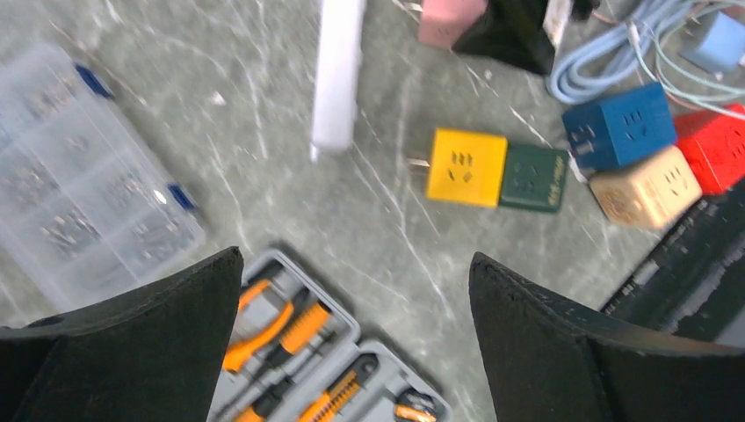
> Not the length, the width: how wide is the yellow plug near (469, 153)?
61 millimeters
